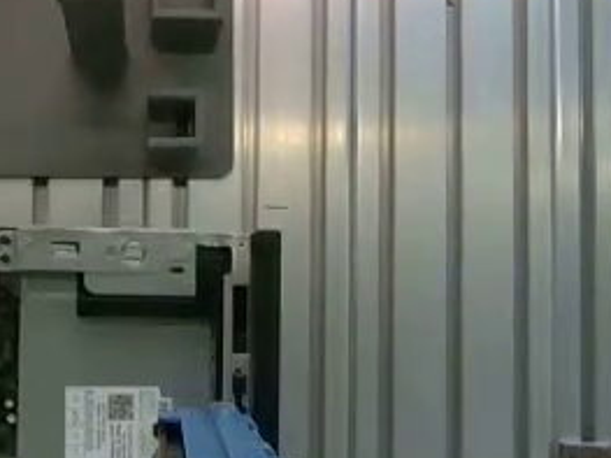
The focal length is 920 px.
1. In this picture, how far from the camera is point <159, 3>?
(1) 22.7 cm
(2) 10.4 cm
(3) 49.7 cm
(4) 4.7 cm
(3)
2. In this picture, how far from the camera is point <52, 317>?
(1) 17.8 cm
(2) 8.9 cm
(3) 70.5 cm
(4) 35.4 cm
(4)
3. In this picture, how far from the camera is point <521, 419>?
(1) 24.1 cm
(2) 54.8 cm
(3) 82.6 cm
(4) 36.3 cm
(2)
4. In this picture, how far from the camera is point <187, 328>?
(1) 36.2 cm
(2) 8.8 cm
(3) 4.3 cm
(4) 17.8 cm
(1)
